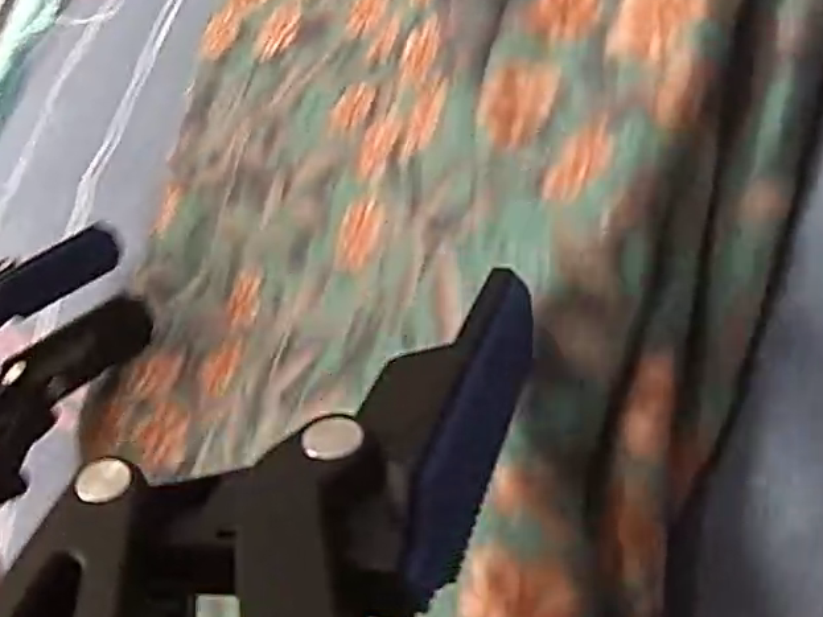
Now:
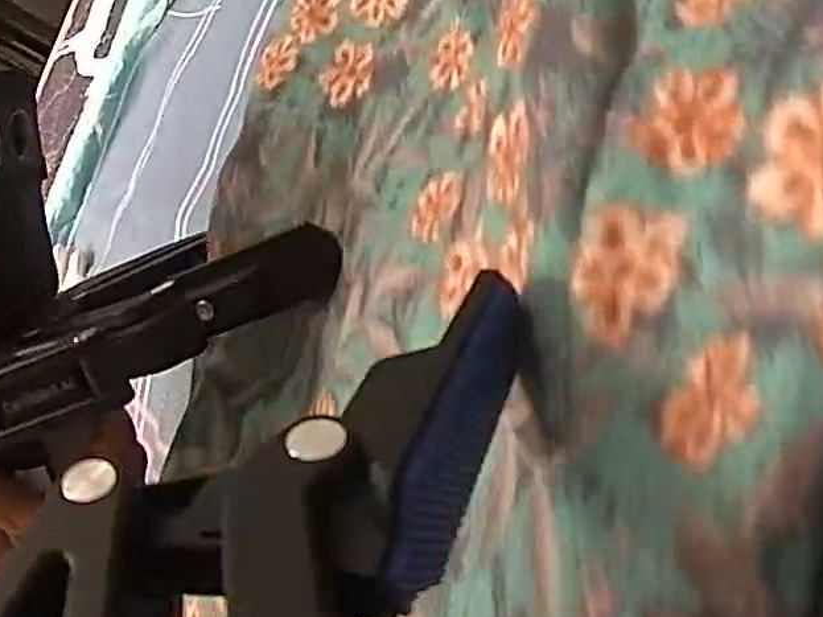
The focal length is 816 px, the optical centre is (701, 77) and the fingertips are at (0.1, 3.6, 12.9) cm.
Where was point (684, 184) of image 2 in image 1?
[558, 50]
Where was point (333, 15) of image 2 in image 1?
out of view
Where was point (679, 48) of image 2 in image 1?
out of view
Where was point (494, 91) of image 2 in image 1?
[406, 20]
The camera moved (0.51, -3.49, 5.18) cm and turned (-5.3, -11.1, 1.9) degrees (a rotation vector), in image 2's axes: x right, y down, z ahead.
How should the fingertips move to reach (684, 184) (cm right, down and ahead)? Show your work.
Match in image 1: (558, 50)
Lens distortion: small
Without the rotation = (558, 50) rotated by (5.3, 11.1, -1.9) degrees = (715, -23)
Parallax in y = -23 - 184 = -207 px
Pixels from centre = -23 - 77 = -100 px
Depth = (focal length × move down - pixels from centre × move ahead) / parallax = (816 × (-3.49) - (-100) × 5.18) / (-207) = (-2847.84 - (-518)) / (-207) = -2329.84 / (-207) = 11.3 cm
Right of the camera = (x - centre x) × depth / focal length = (684 - 701) × 11.3 / 816 = -0.2 cm
Down from the camera = (y - centre y) × depth / focal length = (184 - 77) × 11.3 / 816 = 1.5 cm
From the fingertips = (right, down, depth) - fingertips = (-0.2, 1.5, 11.3) - (0.1, 3.6, 12.9) = (-0.3, -2.1, -1.6) cm
If I closed now, would that point be between the fingertips? no
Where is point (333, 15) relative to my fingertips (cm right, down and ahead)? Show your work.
Match in image 1: out of view, so can't triangulate
Depth by eye ≈ 22.3 cm
Right of the camera ≈ -10.9 cm
Down from the camera ≈ -1.8 cm
From the fingertips = (right, down, depth) - fingertips = (-10.9, -1.8, 22.3) - (0.1, 3.6, 12.9) = (-11.0, -5.4, 9.4) cm
If I closed now, would that point be between the fingertips? no
